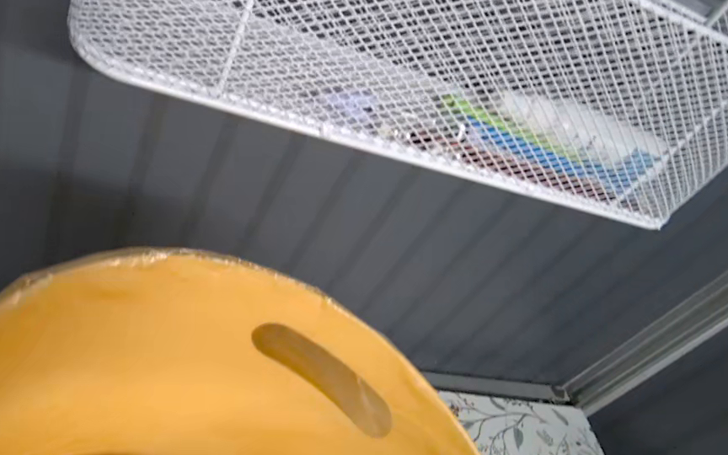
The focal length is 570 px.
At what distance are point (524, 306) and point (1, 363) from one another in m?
0.621

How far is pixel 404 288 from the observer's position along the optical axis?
2.106ft

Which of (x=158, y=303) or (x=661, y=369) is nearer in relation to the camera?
(x=158, y=303)

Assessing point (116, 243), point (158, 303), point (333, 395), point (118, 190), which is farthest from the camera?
point (116, 243)

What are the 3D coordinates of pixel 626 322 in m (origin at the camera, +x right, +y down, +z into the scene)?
(0.325, 0.121, 0.819)

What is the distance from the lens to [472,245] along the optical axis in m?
0.619

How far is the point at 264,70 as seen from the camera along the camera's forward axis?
0.888 feet

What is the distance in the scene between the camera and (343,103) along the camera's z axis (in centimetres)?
30.0

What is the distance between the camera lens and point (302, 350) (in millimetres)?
309

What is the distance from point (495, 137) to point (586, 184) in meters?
0.071

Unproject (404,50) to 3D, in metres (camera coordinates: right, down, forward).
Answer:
(0.018, -0.090, 0.343)

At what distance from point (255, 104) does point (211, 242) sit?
0.880ft

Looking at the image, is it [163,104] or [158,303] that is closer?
[158,303]

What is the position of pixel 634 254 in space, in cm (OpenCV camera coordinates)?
(28.5, 3.4, 70.8)

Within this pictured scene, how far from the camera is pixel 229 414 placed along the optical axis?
1.106 ft

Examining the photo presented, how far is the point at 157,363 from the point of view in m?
0.294

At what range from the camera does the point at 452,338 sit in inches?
29.19

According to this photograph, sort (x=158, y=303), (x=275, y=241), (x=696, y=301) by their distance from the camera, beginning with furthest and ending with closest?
1. (x=696, y=301)
2. (x=275, y=241)
3. (x=158, y=303)

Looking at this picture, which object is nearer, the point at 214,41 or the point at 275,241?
the point at 214,41

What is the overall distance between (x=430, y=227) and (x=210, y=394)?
0.311 metres

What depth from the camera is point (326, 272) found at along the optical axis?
58.9 cm

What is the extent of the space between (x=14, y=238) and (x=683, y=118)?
49.0 centimetres

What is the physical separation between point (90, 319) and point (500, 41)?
0.270 metres
